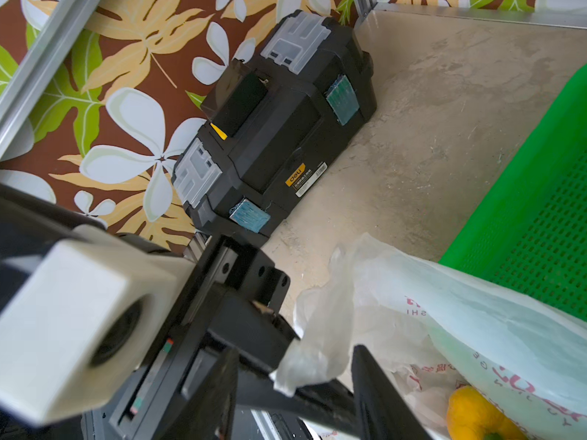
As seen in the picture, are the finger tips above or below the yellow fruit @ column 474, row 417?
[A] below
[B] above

B

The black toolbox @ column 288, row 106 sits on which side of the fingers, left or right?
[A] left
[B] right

A

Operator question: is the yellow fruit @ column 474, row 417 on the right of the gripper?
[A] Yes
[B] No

A

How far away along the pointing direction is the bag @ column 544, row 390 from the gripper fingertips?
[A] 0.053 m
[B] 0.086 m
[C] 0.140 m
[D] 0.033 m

D

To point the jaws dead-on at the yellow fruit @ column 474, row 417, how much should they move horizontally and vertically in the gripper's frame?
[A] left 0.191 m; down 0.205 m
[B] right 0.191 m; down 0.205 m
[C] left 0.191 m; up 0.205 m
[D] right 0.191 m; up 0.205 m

B

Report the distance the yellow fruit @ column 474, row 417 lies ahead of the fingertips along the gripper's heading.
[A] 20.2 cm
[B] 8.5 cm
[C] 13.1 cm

B

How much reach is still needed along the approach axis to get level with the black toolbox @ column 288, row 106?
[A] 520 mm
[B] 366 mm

B

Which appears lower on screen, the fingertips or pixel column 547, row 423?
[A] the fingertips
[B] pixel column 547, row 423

B

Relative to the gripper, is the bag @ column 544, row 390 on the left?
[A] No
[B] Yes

A

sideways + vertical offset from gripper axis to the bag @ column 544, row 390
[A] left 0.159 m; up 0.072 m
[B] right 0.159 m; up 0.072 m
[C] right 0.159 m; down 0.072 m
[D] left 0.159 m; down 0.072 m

C

